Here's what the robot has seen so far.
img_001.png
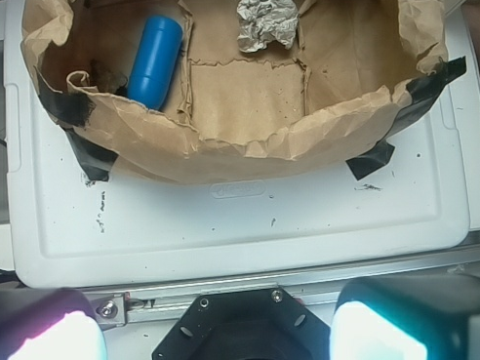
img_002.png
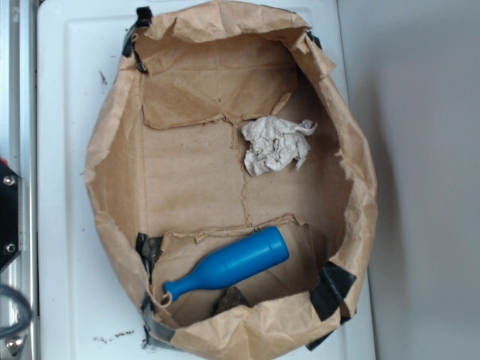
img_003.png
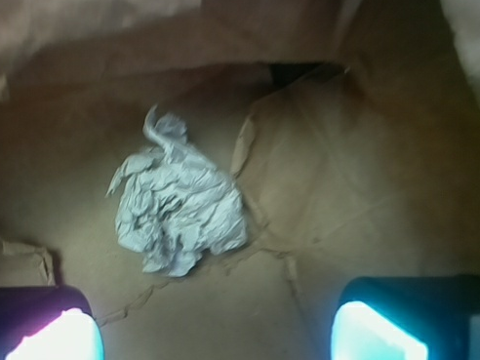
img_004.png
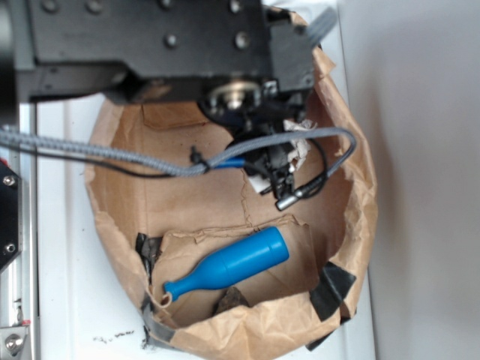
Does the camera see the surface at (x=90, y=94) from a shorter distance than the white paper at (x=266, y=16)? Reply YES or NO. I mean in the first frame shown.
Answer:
YES.
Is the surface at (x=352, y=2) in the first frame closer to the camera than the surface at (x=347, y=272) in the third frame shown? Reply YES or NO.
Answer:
NO.
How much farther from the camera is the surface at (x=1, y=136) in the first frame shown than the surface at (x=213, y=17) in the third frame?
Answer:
19.1 centimetres.
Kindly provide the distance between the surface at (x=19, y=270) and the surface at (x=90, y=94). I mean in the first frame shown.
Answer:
About 20.2 centimetres.
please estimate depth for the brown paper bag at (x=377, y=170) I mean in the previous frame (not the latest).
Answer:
About 16.1 centimetres.
